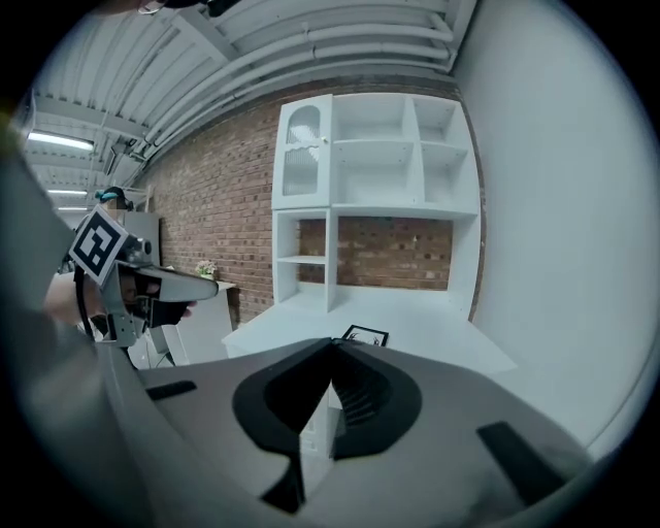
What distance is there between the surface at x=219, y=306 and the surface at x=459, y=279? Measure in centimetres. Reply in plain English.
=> The real-world distance between the surface at x=219, y=306 and the surface at x=459, y=279 is approximately 162.7 cm.
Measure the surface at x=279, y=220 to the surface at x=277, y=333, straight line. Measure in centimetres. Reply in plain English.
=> As the crow flies, the surface at x=279, y=220 to the surface at x=277, y=333 is 54.3 cm.
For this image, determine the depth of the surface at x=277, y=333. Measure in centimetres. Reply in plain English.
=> Judging by eye, the surface at x=277, y=333 is 54.2 cm from the camera.
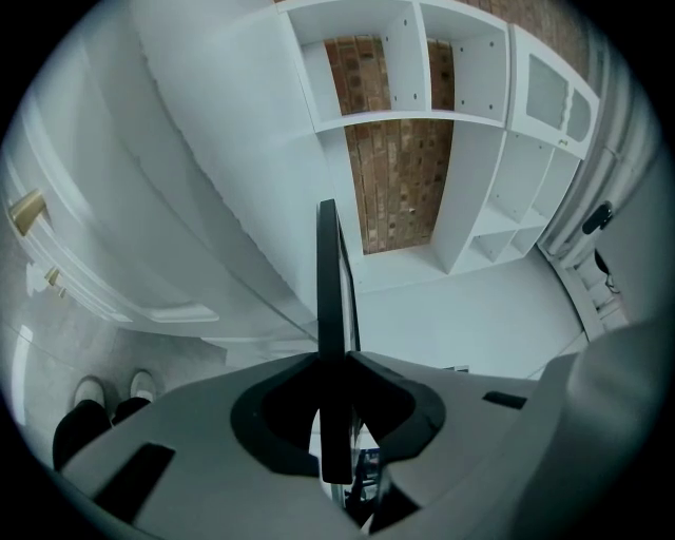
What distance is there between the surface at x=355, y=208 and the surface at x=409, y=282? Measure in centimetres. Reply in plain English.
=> The real-world distance between the surface at x=355, y=208 and the surface at x=409, y=282 is approximately 46.2 cm.
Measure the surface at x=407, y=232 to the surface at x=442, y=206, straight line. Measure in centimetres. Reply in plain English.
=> As the crow flies, the surface at x=407, y=232 to the surface at x=442, y=206 is 28.5 cm.
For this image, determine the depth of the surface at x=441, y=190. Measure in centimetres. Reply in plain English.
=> Judging by eye, the surface at x=441, y=190 is 69.6 cm from the camera.
